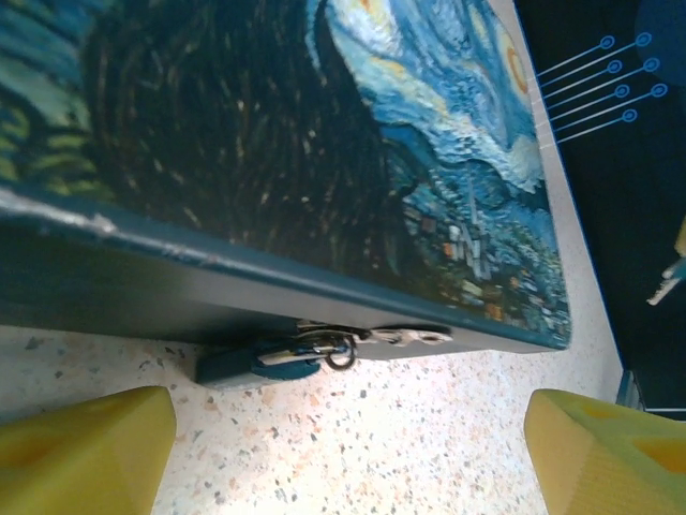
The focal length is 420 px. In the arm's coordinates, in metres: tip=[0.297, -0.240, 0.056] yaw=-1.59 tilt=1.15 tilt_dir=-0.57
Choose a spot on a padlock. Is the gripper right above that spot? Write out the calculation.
Padlock: pixel (249, 363)
Going straight down, the gripper lands at: (229, 415)
Error right in the picture ≈ -0.013 m (as if seen from straight overhead; perspective puts the point's pixel right of the landing spot)
Error up in the picture ≈ 0.011 m
Picture right, in the arm's axes = (cos(yaw), sin(yaw)) = (cos(-1.59), sin(-1.59)) = (-0.019, -1.000)
Picture up, in the arm's axes = (-sin(yaw), cos(yaw)) = (1.000, -0.019)
Move = error right × picture right + error up × picture up = -0.013 × (-0.019, -1.000) + 0.011 × (1.000, -0.019) = (0.011, 0.013) m
Target = tip + move = (0.297, -0.240) + (0.011, 0.013) = (0.308, -0.227) m
Distance to move = √(0.011² + 0.013²) = 0.017 m
Lined up (within 0.02 m)? 0.017 < 0.02, so yes
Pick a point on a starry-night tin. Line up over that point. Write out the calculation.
Starry-night tin: pixel (322, 140)
Going straight down, the gripper lands at: (229, 415)
Error right in the picture ≈ -0.041 m (as if seen from straight overhead; perspective puts the point's pixel right of the landing spot)
Error up in the picture ≈ 0.034 m
Picture right, in the arm's axes = (cos(yaw), sin(yaw)) = (cos(-1.59), sin(-1.59)) = (-0.019, -1.000)
Picture up, in the arm's axes = (-sin(yaw), cos(yaw)) = (1.000, -0.019)
Move = error right × picture right + error up × picture up = -0.041 × (-0.019, -1.000) + 0.034 × (1.000, -0.019) = (0.035, 0.040) m
Target = tip + move = (0.297, -0.240) + (0.035, 0.040) = (0.332, -0.200) m
Distance to move = √(0.035² + 0.040²) = 0.053 m
Already lined up (within 0.02 m)? 0.053 ≥ 0.02, so no
